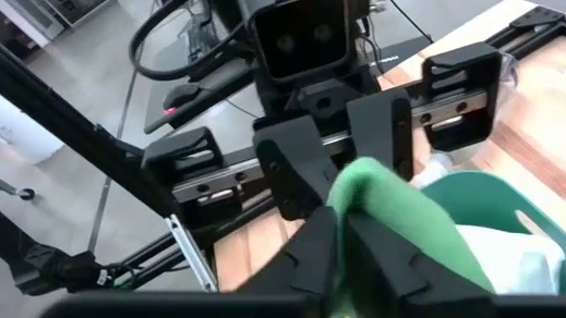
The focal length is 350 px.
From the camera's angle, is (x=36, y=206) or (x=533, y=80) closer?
(x=533, y=80)

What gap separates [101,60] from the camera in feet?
15.951

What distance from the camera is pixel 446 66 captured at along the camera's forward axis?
0.172 m

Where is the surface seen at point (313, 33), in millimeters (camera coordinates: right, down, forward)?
(15, -59, 166)

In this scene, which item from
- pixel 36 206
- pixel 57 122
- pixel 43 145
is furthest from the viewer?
pixel 43 145

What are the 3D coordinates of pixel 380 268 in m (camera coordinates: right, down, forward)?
(0.019, 0.021, 0.068)

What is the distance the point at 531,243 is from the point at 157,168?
33.7 centimetres

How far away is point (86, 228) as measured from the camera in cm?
280.2

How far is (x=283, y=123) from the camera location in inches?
6.30

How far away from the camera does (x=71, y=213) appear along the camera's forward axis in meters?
3.072

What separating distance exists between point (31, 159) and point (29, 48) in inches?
85.58

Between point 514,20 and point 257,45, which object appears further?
point 514,20

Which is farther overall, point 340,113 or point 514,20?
point 514,20

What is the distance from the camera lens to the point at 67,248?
2.731m

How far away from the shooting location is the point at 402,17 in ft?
8.480

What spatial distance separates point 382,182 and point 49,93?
0.497 meters

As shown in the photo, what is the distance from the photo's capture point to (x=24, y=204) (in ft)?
12.143

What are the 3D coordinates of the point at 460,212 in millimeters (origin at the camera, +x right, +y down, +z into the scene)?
(205, 62, 394)

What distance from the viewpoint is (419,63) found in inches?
28.27

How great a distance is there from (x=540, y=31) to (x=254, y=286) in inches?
28.83

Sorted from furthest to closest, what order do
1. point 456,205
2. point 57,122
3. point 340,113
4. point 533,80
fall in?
point 533,80 > point 57,122 > point 456,205 > point 340,113

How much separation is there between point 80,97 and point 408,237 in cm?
487.0

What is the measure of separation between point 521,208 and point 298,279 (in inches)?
14.16
